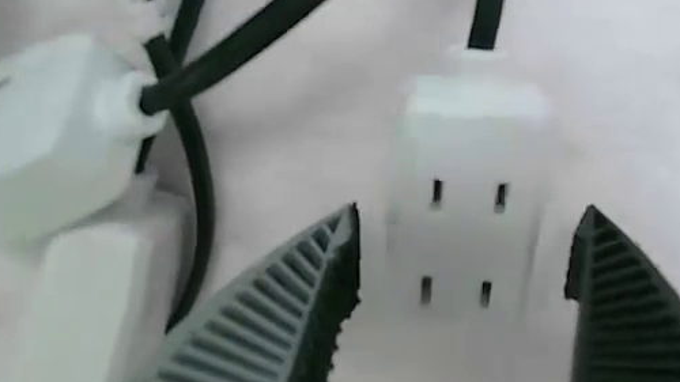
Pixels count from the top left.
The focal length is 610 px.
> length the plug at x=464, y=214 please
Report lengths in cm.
5.1 cm
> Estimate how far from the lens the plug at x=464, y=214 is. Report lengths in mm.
109 mm
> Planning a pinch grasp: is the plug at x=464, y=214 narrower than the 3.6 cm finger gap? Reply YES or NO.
YES
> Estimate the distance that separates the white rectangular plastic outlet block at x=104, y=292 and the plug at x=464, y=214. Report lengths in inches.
2.7 in
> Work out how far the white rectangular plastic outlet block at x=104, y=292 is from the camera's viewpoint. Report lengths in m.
0.115 m
